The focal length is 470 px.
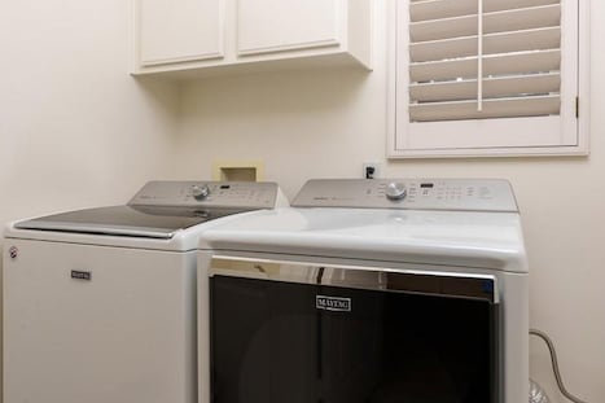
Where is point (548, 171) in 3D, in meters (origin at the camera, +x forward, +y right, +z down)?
(1.52, 0.80, -0.10)

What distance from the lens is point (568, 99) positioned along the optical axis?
1478 millimetres

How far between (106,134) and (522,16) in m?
1.47

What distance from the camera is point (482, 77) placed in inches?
61.6

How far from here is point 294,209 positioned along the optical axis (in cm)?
155

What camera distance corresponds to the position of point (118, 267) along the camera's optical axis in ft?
3.73

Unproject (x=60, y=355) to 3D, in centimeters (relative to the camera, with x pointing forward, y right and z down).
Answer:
(123, -63, 40)

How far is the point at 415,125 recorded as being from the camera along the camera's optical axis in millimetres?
1669

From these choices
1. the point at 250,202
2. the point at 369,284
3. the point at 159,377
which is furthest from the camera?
the point at 250,202

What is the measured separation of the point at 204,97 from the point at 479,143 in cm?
116

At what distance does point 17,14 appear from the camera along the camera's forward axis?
4.34 feet

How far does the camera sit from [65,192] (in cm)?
152

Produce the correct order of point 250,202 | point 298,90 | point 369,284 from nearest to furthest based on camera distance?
point 369,284 < point 250,202 < point 298,90

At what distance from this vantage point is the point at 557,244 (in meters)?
1.52

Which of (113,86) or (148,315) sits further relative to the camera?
(113,86)

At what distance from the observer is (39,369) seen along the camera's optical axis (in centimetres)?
126

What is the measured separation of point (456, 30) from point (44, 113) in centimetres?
137

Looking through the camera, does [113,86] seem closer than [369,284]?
No

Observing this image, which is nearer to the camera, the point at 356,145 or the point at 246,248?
the point at 246,248

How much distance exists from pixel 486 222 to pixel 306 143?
0.85 metres

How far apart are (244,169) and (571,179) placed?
47.0 inches

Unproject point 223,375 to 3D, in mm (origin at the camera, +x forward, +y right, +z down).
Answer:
(1076, -179, 392)

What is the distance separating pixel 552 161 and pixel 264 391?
45.3 inches
